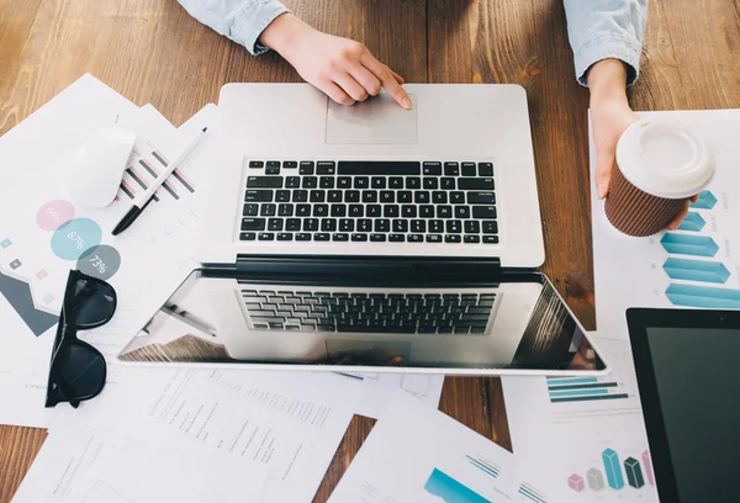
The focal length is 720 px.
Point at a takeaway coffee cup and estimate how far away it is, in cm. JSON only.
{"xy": [655, 175], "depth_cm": 61.5}
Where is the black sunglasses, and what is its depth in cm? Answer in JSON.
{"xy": [73, 350], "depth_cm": 71.3}
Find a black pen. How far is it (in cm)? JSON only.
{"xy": [156, 186], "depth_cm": 77.8}
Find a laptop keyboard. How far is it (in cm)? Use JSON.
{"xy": [370, 202], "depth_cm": 73.6}
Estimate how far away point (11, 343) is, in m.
0.725
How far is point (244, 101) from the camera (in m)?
0.798
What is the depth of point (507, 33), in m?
0.848
